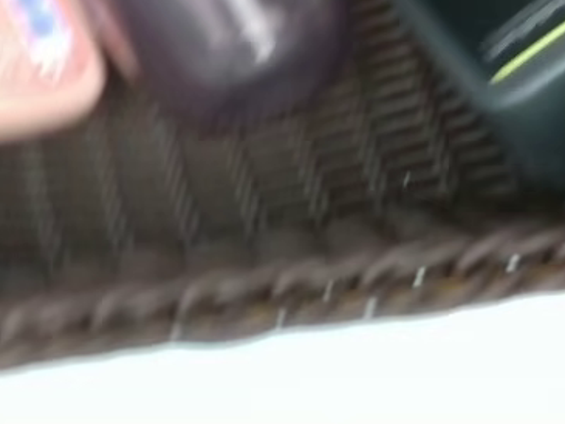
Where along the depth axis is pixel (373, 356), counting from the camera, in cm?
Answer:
27.1 centimeters
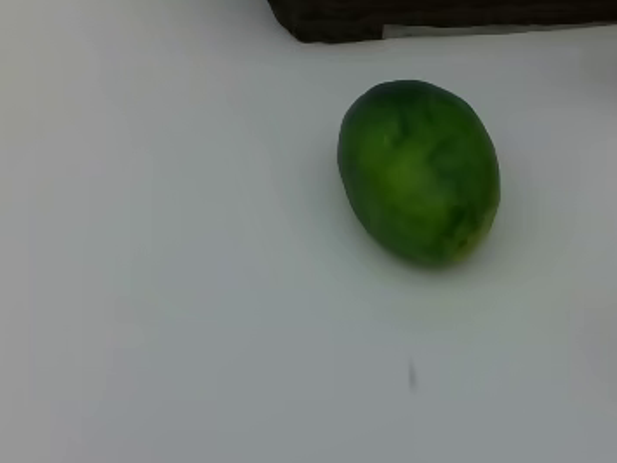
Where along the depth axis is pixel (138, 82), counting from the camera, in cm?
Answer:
52.6 centimeters
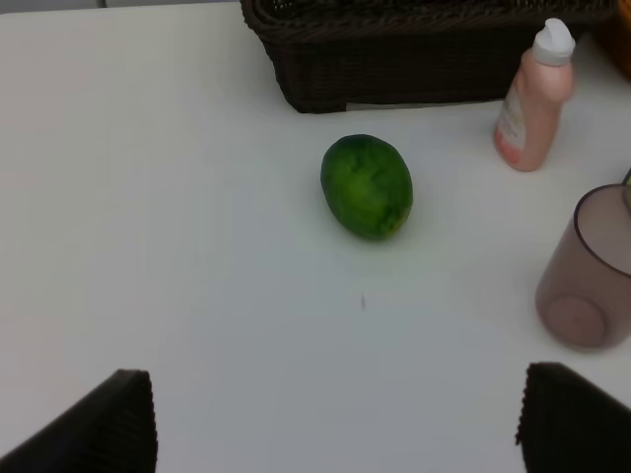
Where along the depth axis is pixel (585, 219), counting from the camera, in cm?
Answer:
35.6 centimeters
